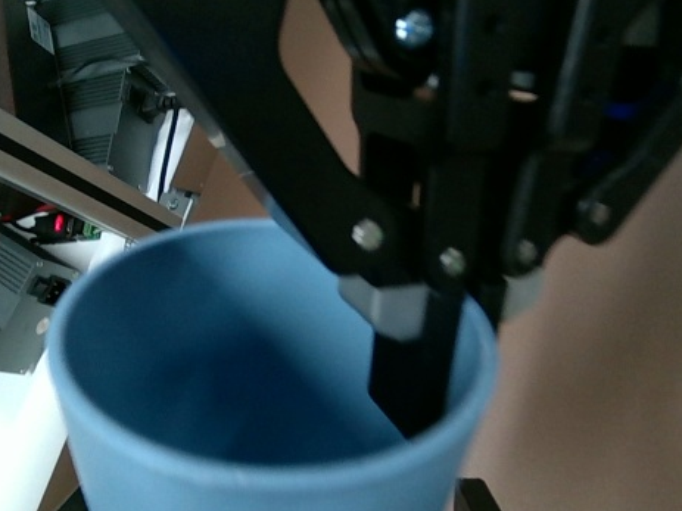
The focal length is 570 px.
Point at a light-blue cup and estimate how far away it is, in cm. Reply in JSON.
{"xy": [255, 492], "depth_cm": 8.2}
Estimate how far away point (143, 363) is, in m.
0.135
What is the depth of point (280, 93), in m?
0.090
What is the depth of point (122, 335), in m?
0.128
